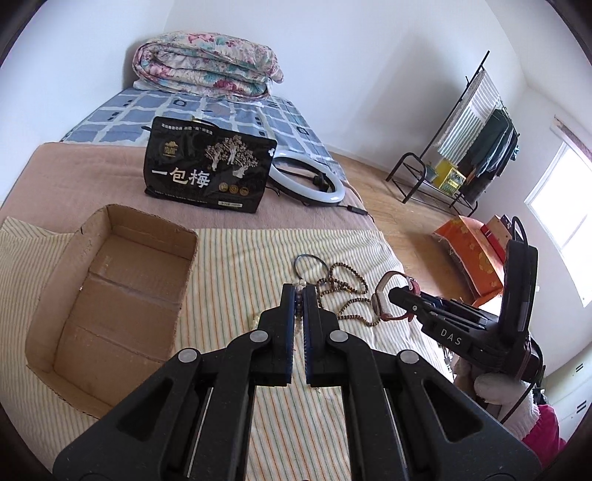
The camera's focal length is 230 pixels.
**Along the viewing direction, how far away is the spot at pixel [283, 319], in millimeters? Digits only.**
89

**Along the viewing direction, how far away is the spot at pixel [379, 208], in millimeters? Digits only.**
1511

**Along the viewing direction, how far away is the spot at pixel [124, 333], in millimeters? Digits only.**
199

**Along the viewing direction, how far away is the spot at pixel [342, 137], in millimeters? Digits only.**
1822

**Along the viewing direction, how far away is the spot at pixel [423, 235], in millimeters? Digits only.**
1541

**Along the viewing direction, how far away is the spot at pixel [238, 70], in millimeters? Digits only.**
838

